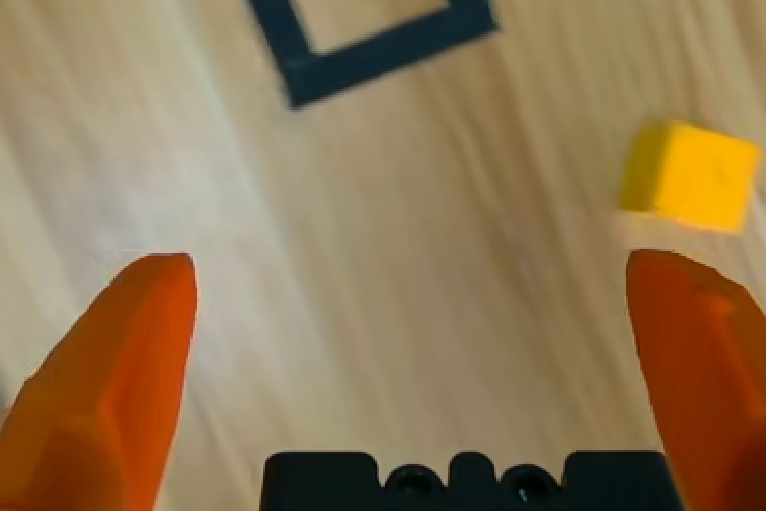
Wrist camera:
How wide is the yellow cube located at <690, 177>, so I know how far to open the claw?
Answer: My estimate is 5.2 cm.
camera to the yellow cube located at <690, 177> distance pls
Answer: Approximately 33.2 cm.
